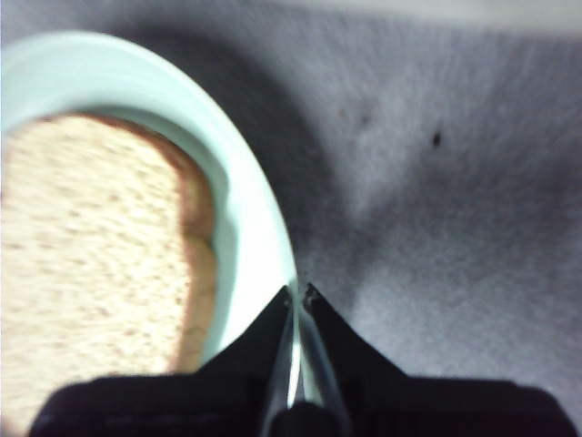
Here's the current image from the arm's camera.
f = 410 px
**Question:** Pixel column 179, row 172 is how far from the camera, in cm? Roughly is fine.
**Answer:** 15

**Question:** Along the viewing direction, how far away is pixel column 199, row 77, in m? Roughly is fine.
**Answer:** 0.16

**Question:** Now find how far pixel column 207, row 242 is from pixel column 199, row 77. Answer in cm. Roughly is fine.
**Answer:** 7

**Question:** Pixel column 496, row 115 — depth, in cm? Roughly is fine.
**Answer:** 13

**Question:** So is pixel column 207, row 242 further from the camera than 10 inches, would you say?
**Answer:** nope

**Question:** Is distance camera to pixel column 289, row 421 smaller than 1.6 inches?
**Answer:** nope

